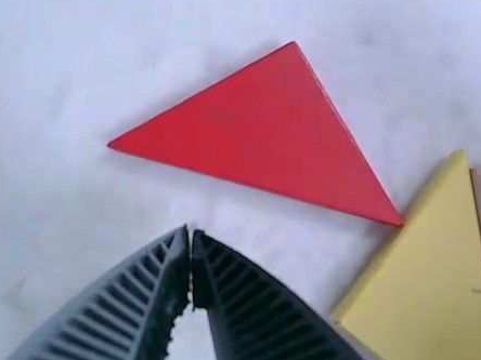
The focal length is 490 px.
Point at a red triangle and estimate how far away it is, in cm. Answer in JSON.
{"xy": [261, 142], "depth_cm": 15.3}
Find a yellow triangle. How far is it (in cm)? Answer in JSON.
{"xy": [434, 321], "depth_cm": 14.8}
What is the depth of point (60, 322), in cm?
9.1
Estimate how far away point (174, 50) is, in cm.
16.4
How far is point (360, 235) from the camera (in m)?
0.16
